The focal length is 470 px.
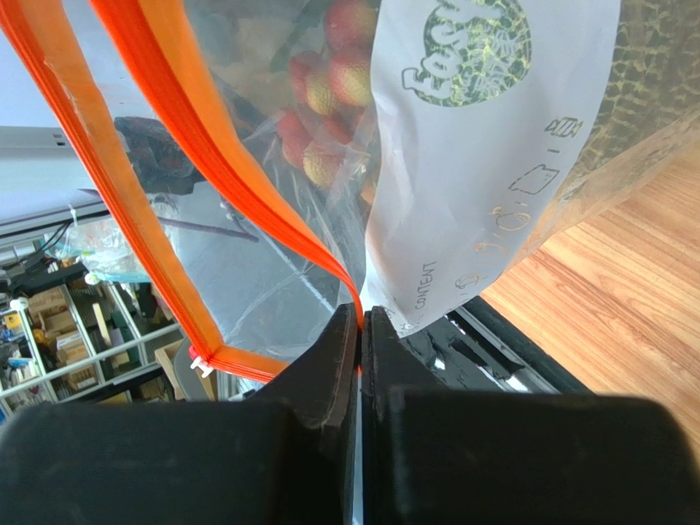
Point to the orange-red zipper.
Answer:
(192, 138)

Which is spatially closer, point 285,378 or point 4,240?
point 285,378

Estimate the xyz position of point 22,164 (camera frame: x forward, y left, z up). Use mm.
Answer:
(457, 317, 95)

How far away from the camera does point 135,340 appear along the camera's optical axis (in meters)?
4.131

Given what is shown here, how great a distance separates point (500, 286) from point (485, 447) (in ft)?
1.089

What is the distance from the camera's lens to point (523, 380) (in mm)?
361

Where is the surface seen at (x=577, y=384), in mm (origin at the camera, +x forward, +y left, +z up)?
(325, -159, -86)

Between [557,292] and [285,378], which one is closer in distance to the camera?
[285,378]

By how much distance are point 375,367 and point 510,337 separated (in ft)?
0.980

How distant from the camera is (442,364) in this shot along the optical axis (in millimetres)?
425

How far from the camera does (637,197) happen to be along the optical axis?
0.251 m

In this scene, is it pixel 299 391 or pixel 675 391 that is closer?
pixel 299 391

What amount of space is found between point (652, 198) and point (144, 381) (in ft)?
14.416

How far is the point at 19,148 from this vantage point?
453 mm

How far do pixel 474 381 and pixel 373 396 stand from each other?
0.345 meters

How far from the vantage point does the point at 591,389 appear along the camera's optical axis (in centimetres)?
31.4

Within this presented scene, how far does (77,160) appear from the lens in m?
0.490

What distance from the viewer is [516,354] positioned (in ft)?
1.195
